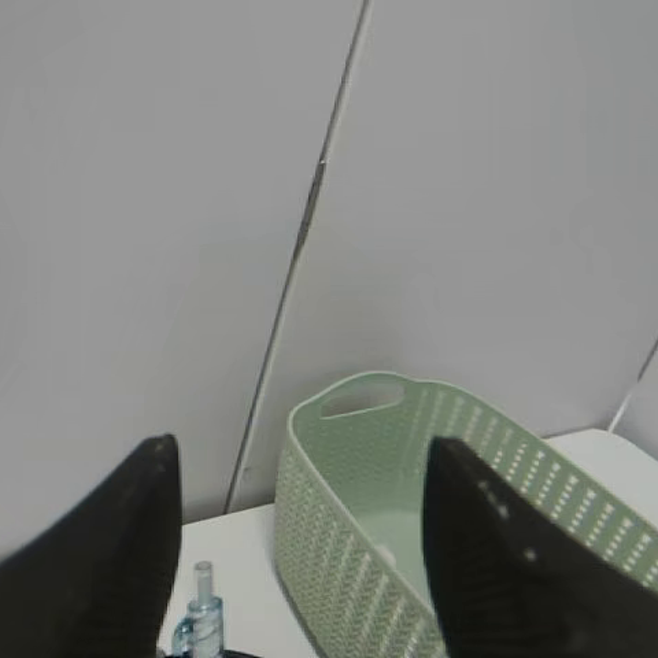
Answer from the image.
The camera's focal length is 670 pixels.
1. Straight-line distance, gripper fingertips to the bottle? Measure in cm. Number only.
10.4
